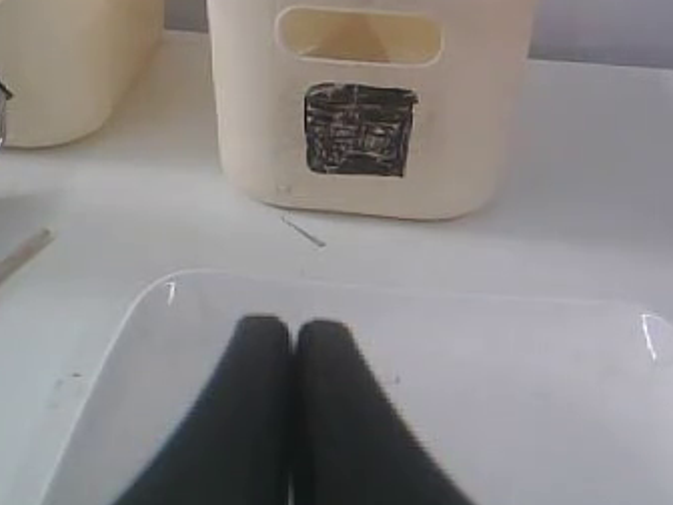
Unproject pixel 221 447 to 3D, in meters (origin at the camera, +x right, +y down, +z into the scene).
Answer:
(-0.010, 0.016, 0.087)

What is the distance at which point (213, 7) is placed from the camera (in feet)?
1.546

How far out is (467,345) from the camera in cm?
44.3

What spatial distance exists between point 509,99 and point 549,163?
0.346 feet

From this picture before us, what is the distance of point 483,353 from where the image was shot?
1.441 feet

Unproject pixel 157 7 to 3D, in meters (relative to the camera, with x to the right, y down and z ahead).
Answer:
(-0.130, -0.177, 0.695)

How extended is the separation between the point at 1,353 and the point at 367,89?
20.7 cm

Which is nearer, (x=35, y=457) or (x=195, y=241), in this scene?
(x=35, y=457)

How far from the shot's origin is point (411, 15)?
457 mm

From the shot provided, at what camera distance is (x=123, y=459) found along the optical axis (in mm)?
382

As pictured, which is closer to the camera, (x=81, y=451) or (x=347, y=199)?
(x=81, y=451)

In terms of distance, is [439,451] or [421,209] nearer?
[439,451]

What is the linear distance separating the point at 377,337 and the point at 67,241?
0.573 ft

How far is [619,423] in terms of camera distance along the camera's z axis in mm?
406

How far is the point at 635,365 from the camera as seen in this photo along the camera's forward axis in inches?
17.04

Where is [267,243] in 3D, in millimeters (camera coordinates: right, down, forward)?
(-36, -5, 511)

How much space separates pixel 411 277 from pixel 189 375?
4.94 inches

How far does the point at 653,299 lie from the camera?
47.8 cm

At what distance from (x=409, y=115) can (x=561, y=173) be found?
0.135 metres

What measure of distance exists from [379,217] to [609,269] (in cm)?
11.9

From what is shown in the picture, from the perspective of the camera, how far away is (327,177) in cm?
51.7
